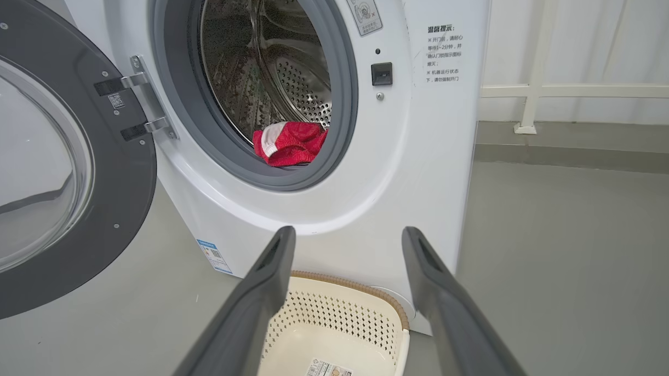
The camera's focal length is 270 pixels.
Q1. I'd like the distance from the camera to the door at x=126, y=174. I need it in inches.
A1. About 17.4 in from the camera.

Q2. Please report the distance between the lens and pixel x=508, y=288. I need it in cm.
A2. 54.7 cm from the camera.

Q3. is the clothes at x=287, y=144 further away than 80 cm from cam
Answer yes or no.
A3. no

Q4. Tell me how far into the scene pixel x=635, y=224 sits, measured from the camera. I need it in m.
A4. That's 0.618 m.

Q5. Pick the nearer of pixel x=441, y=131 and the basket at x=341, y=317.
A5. That would be pixel x=441, y=131.

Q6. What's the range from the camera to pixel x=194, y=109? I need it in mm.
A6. Approximately 455 mm.

